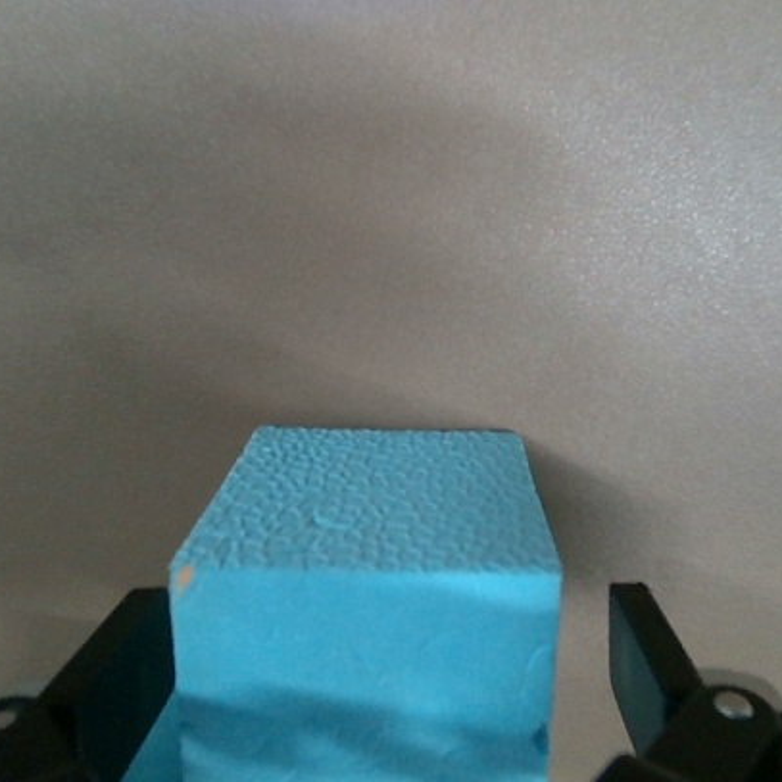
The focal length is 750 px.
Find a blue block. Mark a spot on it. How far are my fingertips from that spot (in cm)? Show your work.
Where the fingertips would meet: at (391, 594), depth ≈ 16.4 cm
Blue block: at (366, 579), depth ≈ 10.8 cm
Ahead = object depth − fingertip depth = 10.8 − 16.4 = -5.6 cm
Right of the fingertips ≈ 0.0 cm
Down from the fingertips ≈ -2.2 cm
Distance = √(ahead² + right² + down²) = √((-5.6)² + 0.0² + (-2.2)²) = 6.0 cm
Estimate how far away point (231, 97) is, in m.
0.150
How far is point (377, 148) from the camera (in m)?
0.153
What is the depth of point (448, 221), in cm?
15.6
